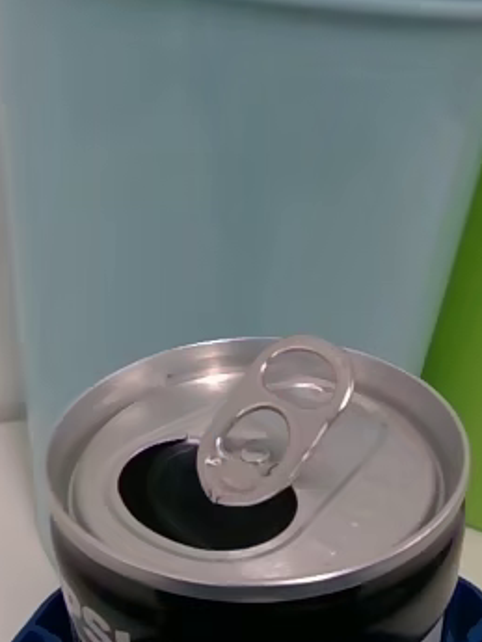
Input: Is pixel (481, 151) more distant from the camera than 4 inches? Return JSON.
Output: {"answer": true}
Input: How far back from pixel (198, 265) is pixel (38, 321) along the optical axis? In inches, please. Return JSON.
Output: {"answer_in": 1.6}
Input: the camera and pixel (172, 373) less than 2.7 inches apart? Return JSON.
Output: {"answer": false}
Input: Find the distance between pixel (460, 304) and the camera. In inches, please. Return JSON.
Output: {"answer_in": 11.5}
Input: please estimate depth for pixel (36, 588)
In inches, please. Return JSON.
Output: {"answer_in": 11.1}
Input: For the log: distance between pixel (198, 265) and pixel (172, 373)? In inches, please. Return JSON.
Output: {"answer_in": 3.1}
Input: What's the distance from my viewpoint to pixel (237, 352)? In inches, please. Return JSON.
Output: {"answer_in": 4.7}
